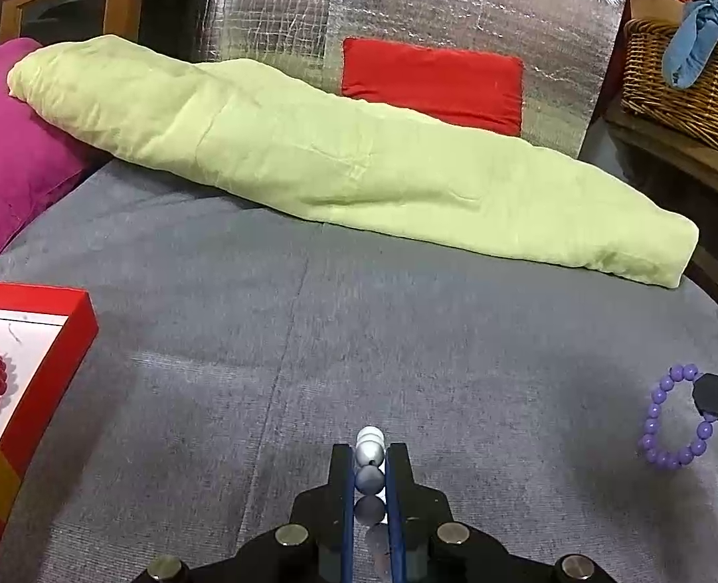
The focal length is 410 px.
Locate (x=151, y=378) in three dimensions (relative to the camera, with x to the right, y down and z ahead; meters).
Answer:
(-0.116, 0.045, 0.202)

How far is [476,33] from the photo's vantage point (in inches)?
30.99

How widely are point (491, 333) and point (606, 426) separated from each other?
0.108 meters

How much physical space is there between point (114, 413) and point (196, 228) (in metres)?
0.213

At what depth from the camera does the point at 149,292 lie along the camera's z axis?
0.871 ft

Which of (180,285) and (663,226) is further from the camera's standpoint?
(663,226)

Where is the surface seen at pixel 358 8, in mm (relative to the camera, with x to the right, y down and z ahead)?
(-3, -658, 775)

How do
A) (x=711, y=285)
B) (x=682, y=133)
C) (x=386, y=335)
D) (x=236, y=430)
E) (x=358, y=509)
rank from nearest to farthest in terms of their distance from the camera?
(x=358, y=509)
(x=236, y=430)
(x=386, y=335)
(x=682, y=133)
(x=711, y=285)

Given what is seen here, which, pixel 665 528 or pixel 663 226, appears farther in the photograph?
pixel 663 226

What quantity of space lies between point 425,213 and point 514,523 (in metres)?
0.309

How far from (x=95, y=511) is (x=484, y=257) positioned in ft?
1.262

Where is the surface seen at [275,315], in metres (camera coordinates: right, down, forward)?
(-0.056, 0.016, 0.267)

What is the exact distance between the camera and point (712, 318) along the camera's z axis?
414 mm

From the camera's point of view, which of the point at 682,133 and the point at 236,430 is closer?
the point at 236,430

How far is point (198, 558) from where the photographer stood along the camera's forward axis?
12.6 centimetres

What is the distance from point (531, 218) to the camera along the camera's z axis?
0.422 metres

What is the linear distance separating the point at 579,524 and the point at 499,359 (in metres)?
0.126

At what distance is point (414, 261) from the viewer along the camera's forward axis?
36.2cm

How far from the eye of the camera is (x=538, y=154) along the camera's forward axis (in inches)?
19.01

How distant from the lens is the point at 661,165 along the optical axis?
2.753 feet

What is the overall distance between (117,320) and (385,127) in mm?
318

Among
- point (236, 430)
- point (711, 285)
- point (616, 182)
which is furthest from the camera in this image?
point (711, 285)

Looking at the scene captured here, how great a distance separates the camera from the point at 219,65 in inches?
22.65
